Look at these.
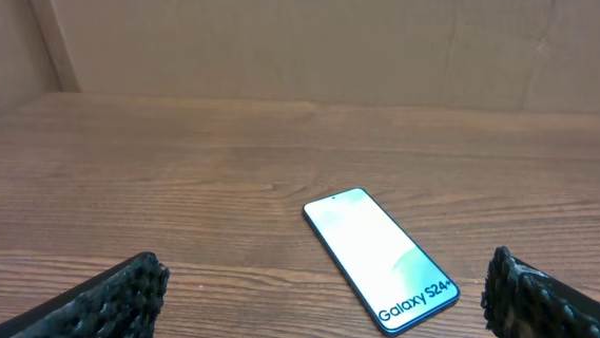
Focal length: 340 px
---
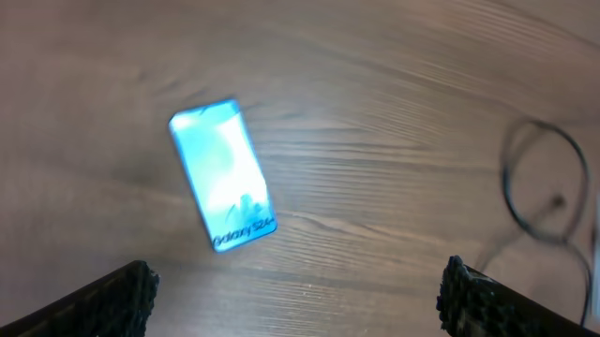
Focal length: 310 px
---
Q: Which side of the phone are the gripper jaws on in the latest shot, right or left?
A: right
